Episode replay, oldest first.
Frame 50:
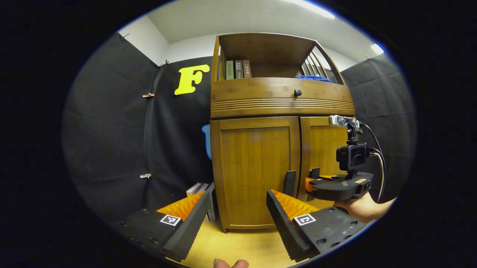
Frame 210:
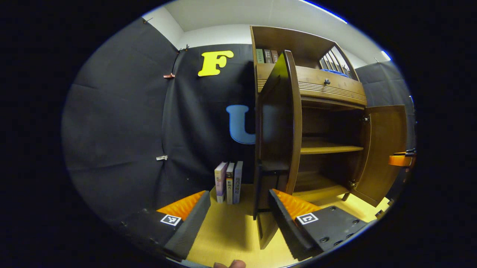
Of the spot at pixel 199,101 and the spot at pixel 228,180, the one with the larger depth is the spot at pixel 199,101.
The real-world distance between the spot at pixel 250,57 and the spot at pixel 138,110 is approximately 97 centimeters.
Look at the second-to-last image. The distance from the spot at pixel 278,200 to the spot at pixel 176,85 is 107 centimeters.
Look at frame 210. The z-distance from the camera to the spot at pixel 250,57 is 81 centimeters.
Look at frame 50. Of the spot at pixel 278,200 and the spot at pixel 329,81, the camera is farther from the spot at pixel 329,81.
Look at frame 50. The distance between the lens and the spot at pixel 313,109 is 33 centimeters.
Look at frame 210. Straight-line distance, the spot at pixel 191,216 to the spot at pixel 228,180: 52 centimeters.
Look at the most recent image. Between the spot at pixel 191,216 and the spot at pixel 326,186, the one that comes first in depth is the spot at pixel 191,216.
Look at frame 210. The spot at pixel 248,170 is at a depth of 89 centimeters.
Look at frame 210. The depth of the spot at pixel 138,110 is 51 centimeters.
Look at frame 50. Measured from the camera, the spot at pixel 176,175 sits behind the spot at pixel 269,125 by 46 centimeters.
